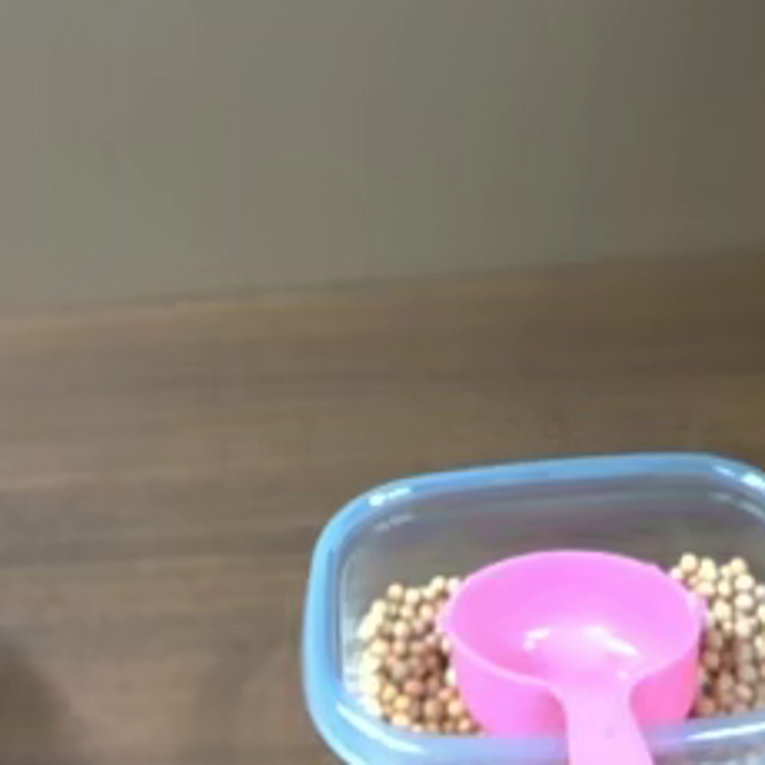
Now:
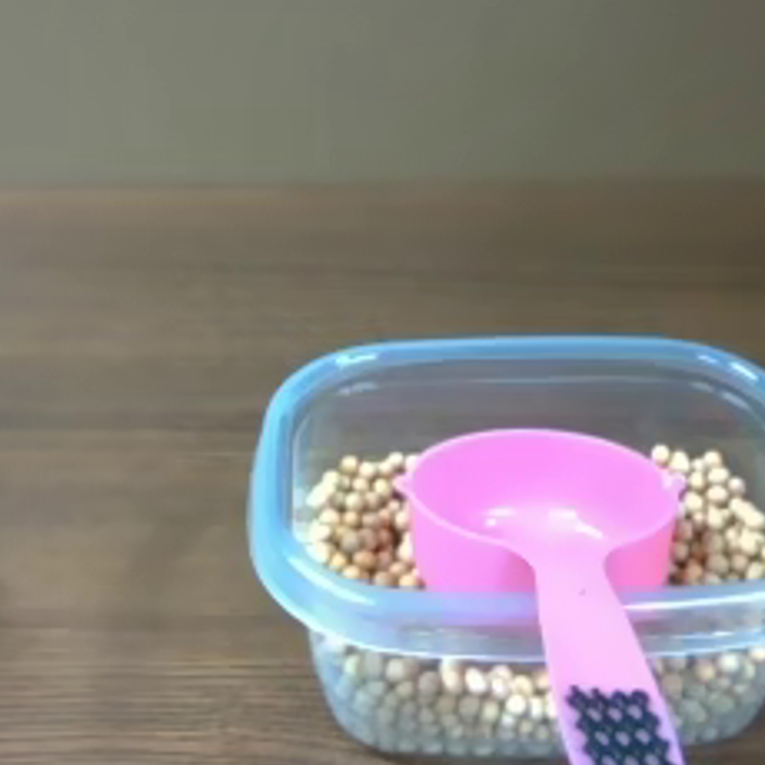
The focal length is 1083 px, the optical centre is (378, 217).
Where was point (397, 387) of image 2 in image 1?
[432, 516]
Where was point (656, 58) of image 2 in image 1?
[673, 139]
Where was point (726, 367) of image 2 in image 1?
[743, 479]
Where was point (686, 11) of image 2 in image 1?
[698, 93]
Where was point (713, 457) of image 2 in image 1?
[739, 564]
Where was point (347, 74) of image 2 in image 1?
[376, 179]
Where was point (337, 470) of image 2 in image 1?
[384, 599]
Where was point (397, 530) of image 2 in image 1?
[443, 655]
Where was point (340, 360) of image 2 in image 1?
[376, 498]
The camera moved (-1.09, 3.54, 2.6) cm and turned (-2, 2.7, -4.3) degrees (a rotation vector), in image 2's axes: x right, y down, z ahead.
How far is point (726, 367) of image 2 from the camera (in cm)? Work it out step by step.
Match in image 1: (743, 479)
Lens distortion: small
Without the rotation = (743, 479) rotated by (2, -2.7, 4.3) degrees = (666, 460)
Parallax in y = 460 - 367 = 93 px
Pixels from centre = 460 - 217 = 243 px
Depth = (focal length · move down - pixels from centre · move ahead) / parallax = (1083 · 3.54 - 243 · 2.6) / 93 = (3833.82 - 631.8) / 93 = 3202.02 / 93 = 34.4 cm
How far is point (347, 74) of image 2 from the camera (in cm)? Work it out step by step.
Match in image 1: (376, 179)
Lens distortion: small
Without the rotation = (376, 179) rotated by (2, -2.7, 4.3) degrees = (329, 139)
Parallax in y = 139 - 74 = 65 px
Pixels from centre = 139 - 217 = -78 px
Depth = (focal length · move down - pixels from centre · move ahead) / parallax = (1083 · 3.54 - (-78) · 2.6) / 65 = (3833.82 - (-202.8)) / 65 = 4036.62 / 65 = 62.1 cm
